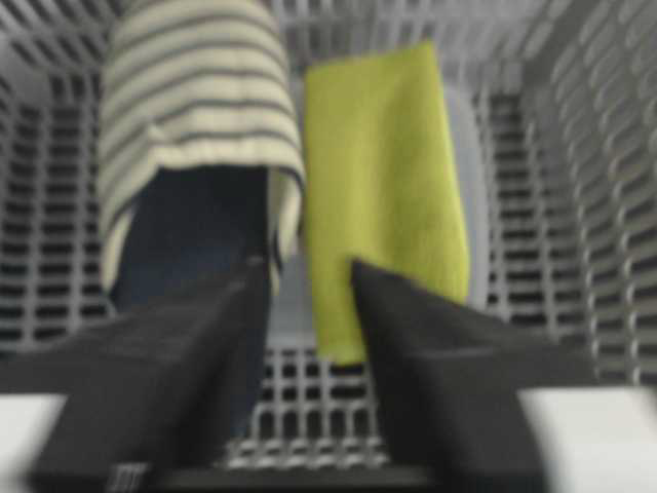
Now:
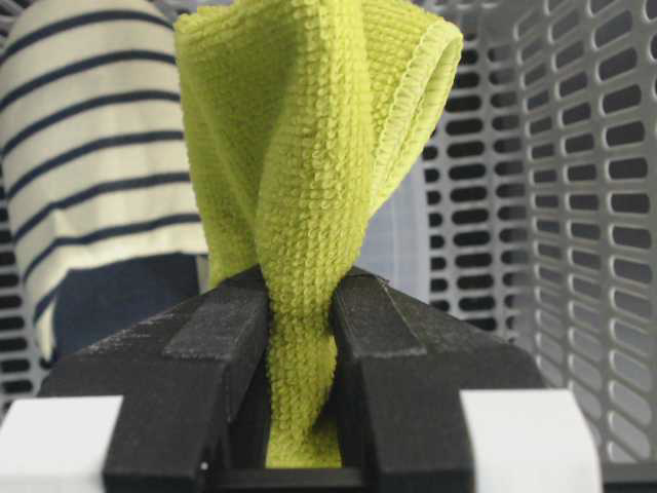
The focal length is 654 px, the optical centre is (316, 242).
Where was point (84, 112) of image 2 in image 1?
[187, 49]
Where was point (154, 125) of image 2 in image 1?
[247, 64]
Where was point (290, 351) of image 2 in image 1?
out of view
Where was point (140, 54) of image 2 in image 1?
[238, 15]
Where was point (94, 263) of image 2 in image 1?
[184, 162]
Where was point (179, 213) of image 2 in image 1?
[264, 130]
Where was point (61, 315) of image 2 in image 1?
[131, 247]
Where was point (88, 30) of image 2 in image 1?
out of view
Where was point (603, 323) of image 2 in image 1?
out of view
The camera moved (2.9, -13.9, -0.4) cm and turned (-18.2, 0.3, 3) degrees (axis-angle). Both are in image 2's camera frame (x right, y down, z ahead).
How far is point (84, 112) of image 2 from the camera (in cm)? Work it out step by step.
In image 1: (187, 49)
Lens distortion: small
Without the rotation = (187, 49) rotated by (18.2, -0.3, -3) degrees = (144, -201)
Disparity in y = -201 - 112 = -313 px
Pixels from centre = -201 - 242 = -443 px
Depth = (focal length · move down - pixels from centre · move ahead) / disparity = (654 · (-13.9) - (-443) · (-0.4)) / (-313) = (-9090.6 - 177.2) / (-313) = -9267.8 / (-313) = 29.6 cm
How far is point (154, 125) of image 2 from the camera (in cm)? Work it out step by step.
In image 1: (247, 64)
Lens distortion: small
Without the rotation = (247, 64) rotated by (18.2, -0.3, -3) degrees = (216, -185)
Disparity in y = -185 - 125 = -310 px
Pixels from centre = -185 - 242 = -427 px
Depth = (focal length · move down - pixels from centre · move ahead) / disparity = (654 · (-13.9) - (-427) · (-0.4)) / (-310) = (-9090.6 - 170.8) / (-310) = -9261.4 / (-310) = 29.9 cm
